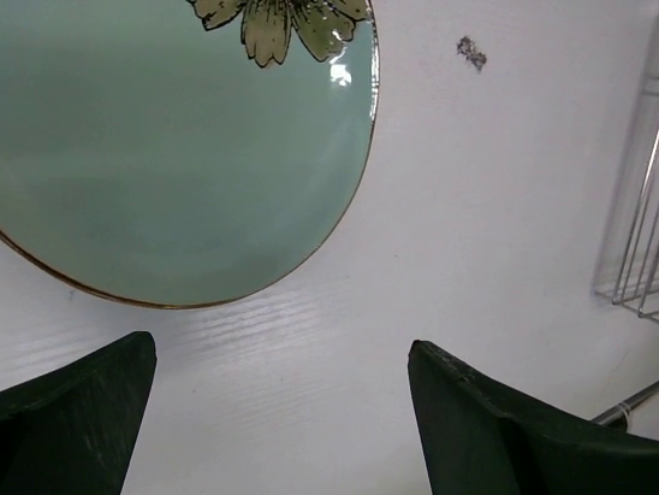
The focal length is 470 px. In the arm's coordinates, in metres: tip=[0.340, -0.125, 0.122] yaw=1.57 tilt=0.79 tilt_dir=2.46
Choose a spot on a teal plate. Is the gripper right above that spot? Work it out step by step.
Teal plate: at (166, 151)
Spot straight below the gripper: (180, 279)
Offset right in the picture ≈ 0.000 m
Offset up in the picture ≈ 0.058 m
Picture right, in the arm's axes = (cos(yaw), sin(yaw)) = (cos(1.57), sin(1.57)) = (0.001, 1.000)
Picture up, in the arm's axes = (-sin(yaw), cos(yaw)) = (-1.000, 0.001)
Move = offset right × picture right + offset up × picture up = 0.000 × (0.001, 1.000) + 0.058 × (-1.000, 0.001) = (-0.058, 0.000) m
Target = tip + move = (0.340, -0.125) + (-0.058, 0.000) = (0.282, -0.125) m
Distance to move = √((-0.058)² + 0.000²) = 0.058 m
Lined up (within 0.02 m)? 0.058 ≥ 0.02, so no
